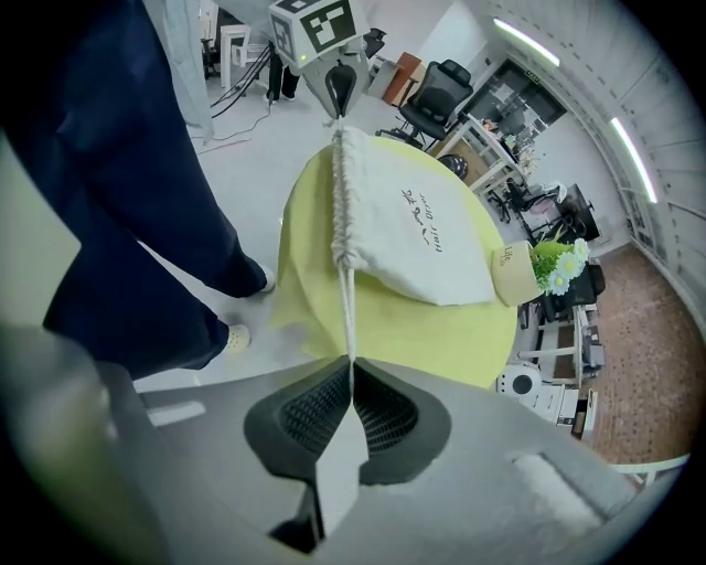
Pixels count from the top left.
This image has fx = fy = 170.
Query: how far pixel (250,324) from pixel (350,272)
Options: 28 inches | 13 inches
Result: 28 inches
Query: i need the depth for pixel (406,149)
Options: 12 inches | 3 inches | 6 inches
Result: 12 inches
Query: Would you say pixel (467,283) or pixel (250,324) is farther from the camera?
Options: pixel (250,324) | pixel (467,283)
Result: pixel (250,324)
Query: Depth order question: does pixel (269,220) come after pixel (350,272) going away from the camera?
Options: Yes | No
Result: Yes
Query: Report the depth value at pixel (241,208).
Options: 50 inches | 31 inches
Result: 31 inches
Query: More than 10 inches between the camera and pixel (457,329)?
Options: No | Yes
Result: No
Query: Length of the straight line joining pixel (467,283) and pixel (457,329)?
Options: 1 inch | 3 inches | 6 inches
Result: 3 inches
